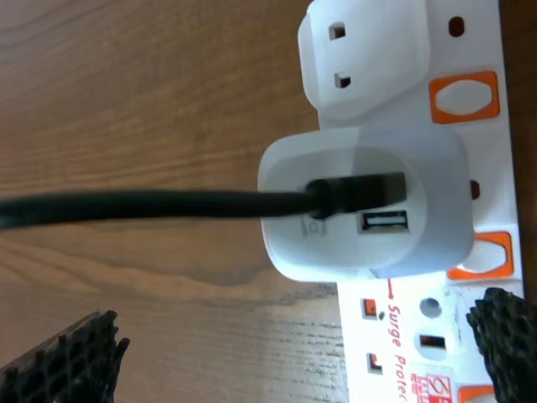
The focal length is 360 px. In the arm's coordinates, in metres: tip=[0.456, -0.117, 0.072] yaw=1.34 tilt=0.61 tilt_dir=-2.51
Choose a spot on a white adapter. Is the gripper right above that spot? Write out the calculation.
White adapter: pixel (368, 207)
Where the gripper would land: (350, 280)
Error right in the image ≈ 0.024 m
Error up in the image ≈ 0.034 m
Image right, in the arm's axes = (cos(yaw), sin(yaw)) = (cos(1.34), sin(1.34)) = (0.229, 0.973)
Image up, in the arm's axes = (-sin(yaw), cos(yaw)) = (-0.973, 0.229)
Move = error right * image right + error up * image up = 0.024 * (0.229, 0.973) + 0.034 * (-0.973, 0.229) = (-0.028, 0.031) m
New position = tip + move = (0.456, -0.117) + (-0.028, 0.031) = (0.428, -0.086) m
Distance to move = sqrt((-0.028)^2 + 0.031^2) = 0.042 m
Lined up (within 0.02 m)? 0.042 >= 0.02, so no
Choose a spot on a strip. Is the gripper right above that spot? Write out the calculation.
Strip: pixel (410, 343)
Where the gripper would land: (350, 280)
Error right in the image ≈ 0.023 m
Error up in the image ≈ -0.021 m
Image right, in the arm's axes = (cos(yaw), sin(yaw)) = (cos(1.34), sin(1.34)) = (0.229, 0.973)
Image up, in the arm's axes = (-sin(yaw), cos(yaw)) = (-0.973, 0.229)
Move = error right * image right + error up * image up = 0.023 * (0.229, 0.973) + (-0.021) * (-0.973, 0.229) = (0.026, 0.018) m
New position = tip + move = (0.456, -0.117) + (0.026, 0.018) = (0.482, -0.099) m
Distance to move = sqrt(0.026^2 + 0.018^2) = 0.032 m
Lined up (within 0.02 m)? 0.032 >= 0.02, so no
